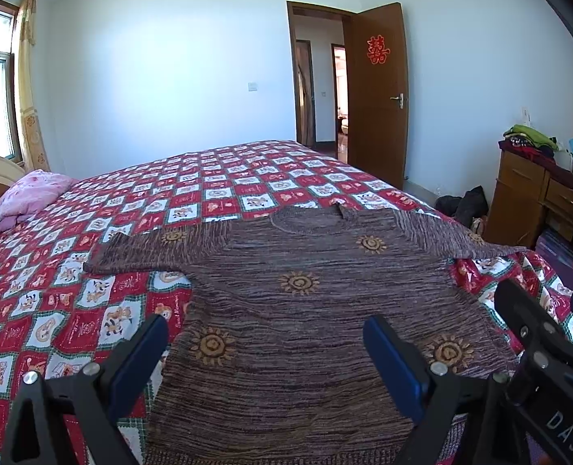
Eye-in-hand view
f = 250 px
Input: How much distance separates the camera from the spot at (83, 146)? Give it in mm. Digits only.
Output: 1740
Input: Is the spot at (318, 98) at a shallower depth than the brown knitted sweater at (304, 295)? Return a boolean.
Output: false
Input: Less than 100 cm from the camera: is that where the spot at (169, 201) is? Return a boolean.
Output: true
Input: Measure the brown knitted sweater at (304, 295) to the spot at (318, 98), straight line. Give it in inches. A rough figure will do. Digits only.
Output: 176
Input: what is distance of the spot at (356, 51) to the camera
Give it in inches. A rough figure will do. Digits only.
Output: 89
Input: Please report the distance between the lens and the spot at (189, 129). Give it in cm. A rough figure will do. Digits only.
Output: 213
